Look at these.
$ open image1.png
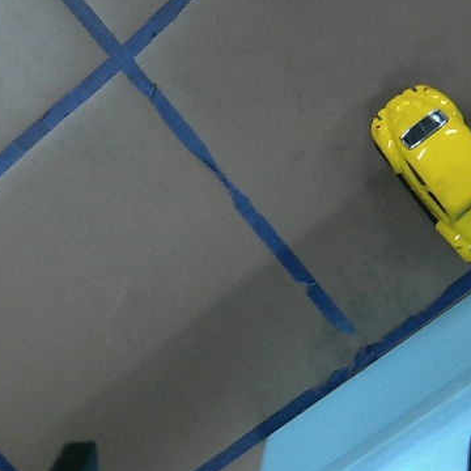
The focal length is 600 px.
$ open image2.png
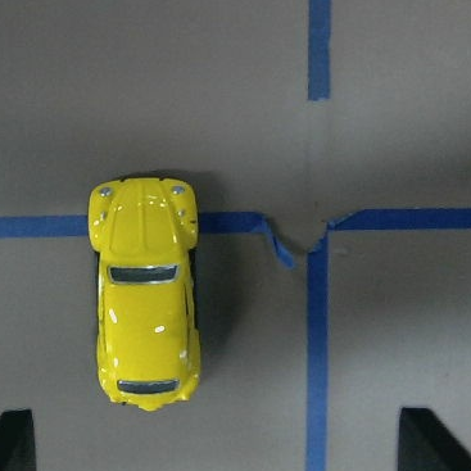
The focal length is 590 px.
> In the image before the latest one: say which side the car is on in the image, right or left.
Right.
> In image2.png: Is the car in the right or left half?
Left.
